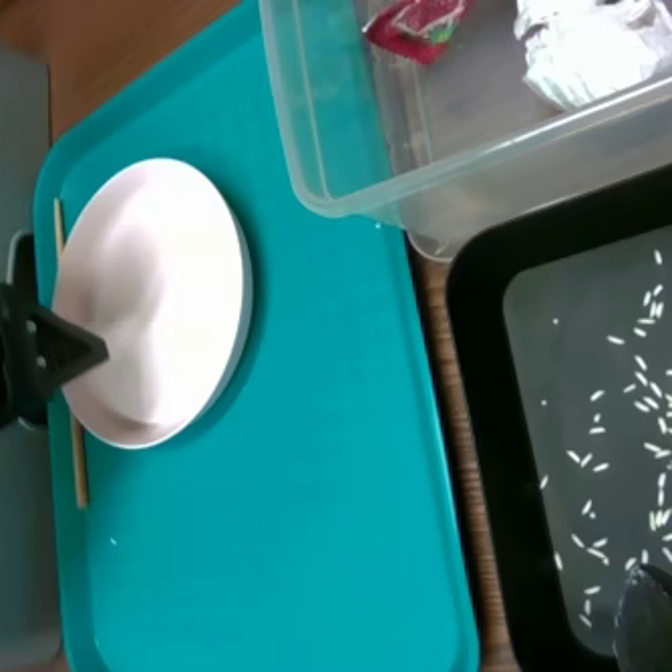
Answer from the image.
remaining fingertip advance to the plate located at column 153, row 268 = 34.9 cm
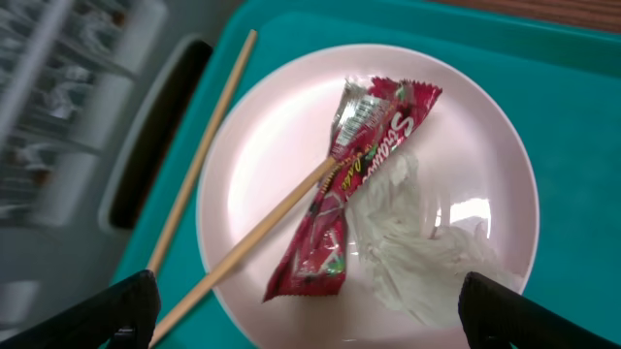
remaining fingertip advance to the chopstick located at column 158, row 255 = 11.2 cm
